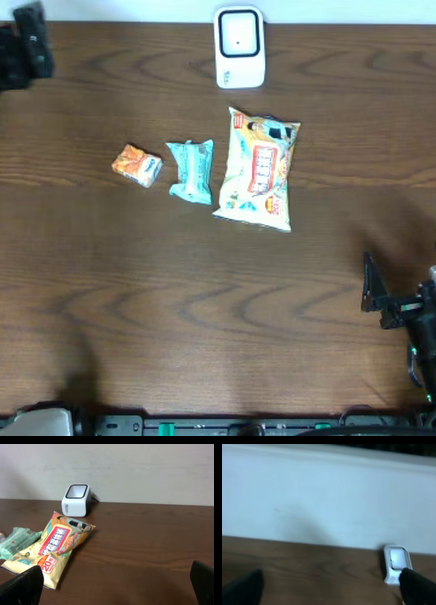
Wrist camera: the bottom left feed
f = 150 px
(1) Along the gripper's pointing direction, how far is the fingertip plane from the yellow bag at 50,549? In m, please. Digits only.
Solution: 0.187
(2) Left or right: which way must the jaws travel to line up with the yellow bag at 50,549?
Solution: left
